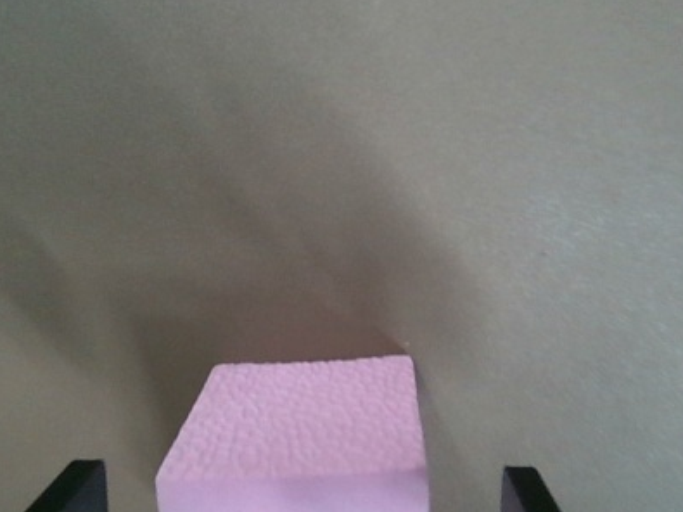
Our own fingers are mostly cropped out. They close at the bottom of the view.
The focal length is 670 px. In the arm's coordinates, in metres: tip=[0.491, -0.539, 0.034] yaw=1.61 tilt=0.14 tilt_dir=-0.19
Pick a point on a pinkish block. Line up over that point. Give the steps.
Pinkish block: at (294, 471)
Going straight down, the gripper lands at: (305, 499)
Error right in the picture: about 0.001 m
Error up in the picture: about 0.022 m
Picture right, in the arm's axes = (cos(yaw), sin(yaw)) = (cos(1.61), sin(1.61)) = (-0.039, 0.999)
Picture up, in the arm's axes = (-sin(yaw), cos(yaw)) = (-0.999, -0.039)
Move = error right * picture right + error up * picture up = 0.001 * (-0.039, 0.999) + 0.022 * (-0.999, -0.039) = (-0.022, 0.000) m
Goal = tip + move = (0.491, -0.539) + (-0.022, 0.000) = (0.469, -0.539) m
Length of the move = sqrt((-0.022)^2 + 0.000^2) = 0.022 m
Lined up before moving (within 0.02 m)? 0.022 >= 0.02, so no
